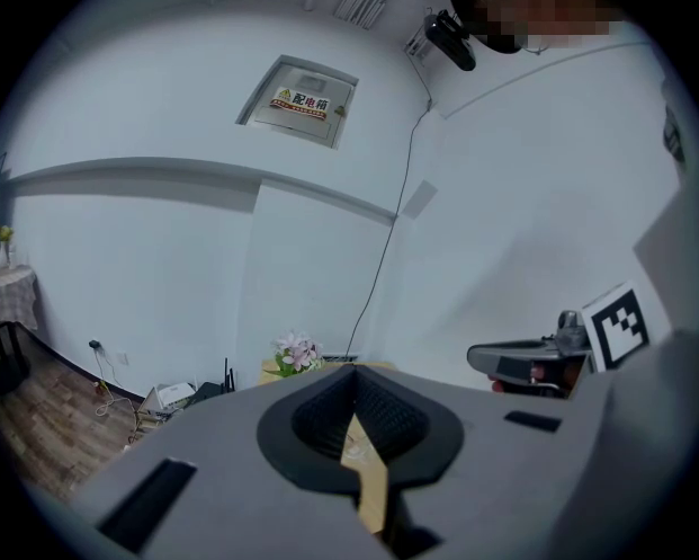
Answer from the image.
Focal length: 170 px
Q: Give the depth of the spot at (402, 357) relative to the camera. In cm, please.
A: 76.7 centimetres
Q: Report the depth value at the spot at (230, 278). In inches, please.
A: 28.0 inches
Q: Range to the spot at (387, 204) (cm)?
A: 77.0 centimetres
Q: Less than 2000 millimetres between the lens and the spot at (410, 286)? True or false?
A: true
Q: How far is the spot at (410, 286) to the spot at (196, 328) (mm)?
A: 1101 millimetres
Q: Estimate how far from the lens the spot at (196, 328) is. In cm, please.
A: 67.2 centimetres
